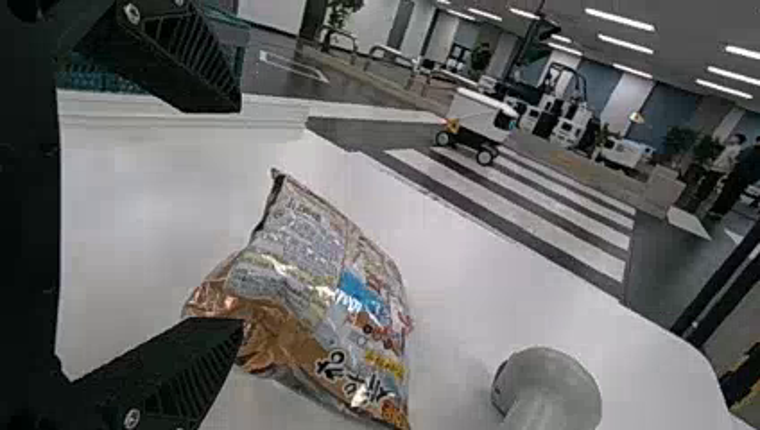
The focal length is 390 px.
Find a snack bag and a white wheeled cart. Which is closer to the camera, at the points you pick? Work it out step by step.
Snack bag: pixel (319, 271), depth ≈ 27.6 cm
White wheeled cart: pixel (481, 119), depth ≈ 444.6 cm
Comparison: 27.6 < 444.6
Answer: snack bag
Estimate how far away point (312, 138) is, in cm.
76.1
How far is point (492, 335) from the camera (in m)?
0.389
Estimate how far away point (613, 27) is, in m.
7.828
